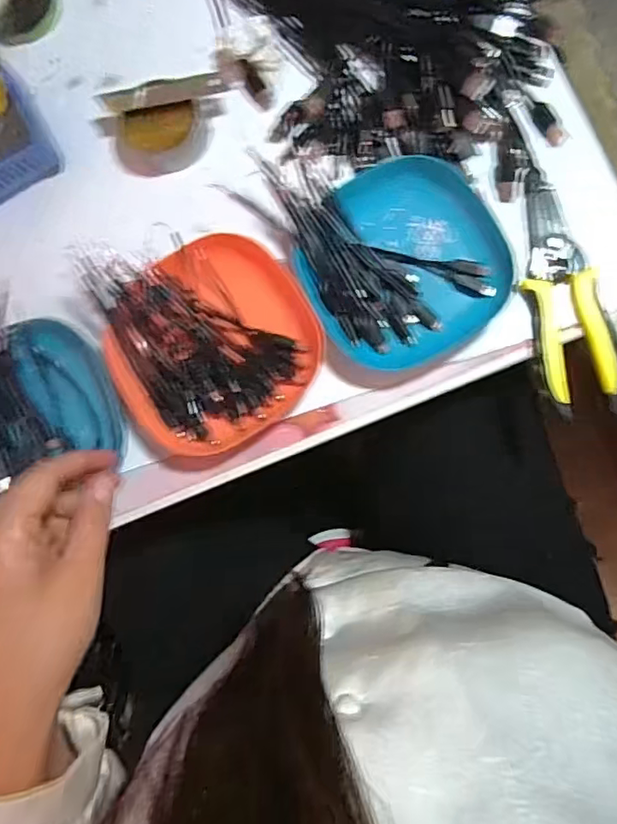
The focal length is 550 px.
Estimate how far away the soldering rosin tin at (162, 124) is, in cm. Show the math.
Opposite edges: (96, 122), (209, 122)
Actual span: about 8.9 cm
Span in the image = 209 - 96 = 113 px
Depth = focal length * actual span / span in the image = 550 * 8.9 / 113 = 43.3 cm
